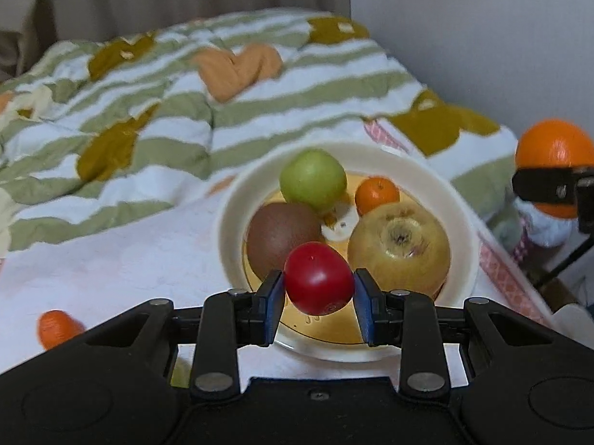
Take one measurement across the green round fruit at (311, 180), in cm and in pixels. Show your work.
Real span ≈ 4.7 cm
Edge pixels: (290, 161), (335, 202)
Span in the image = sqrt((335 - 290)^2 + (202 - 161)^2) = 61 px
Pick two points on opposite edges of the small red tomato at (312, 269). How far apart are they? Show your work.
Real span ≈ 3.2 cm
Edge pixels: (300, 244), (334, 311)
Span in the image = sqrt((334 - 300)^2 + (311 - 244)^2) = 75 px
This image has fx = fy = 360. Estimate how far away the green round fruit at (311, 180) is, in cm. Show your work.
Depth = focal length * real span / span in the image = 360 * 4.7 / 61 = 27.7 cm
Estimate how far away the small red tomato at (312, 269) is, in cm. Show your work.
Depth = focal length * real span / span in the image = 360 * 3.2 / 75 = 15.4 cm
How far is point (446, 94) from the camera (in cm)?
95.6
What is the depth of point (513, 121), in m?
0.767
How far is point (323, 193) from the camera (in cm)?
27.7
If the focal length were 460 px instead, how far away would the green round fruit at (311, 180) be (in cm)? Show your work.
Depth = focal length * real span / span in the image = 460 * 4.7 / 61 = 35.4 cm
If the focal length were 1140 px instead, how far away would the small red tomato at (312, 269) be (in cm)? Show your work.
Depth = focal length * real span / span in the image = 1140 * 3.2 / 75 = 48.6 cm
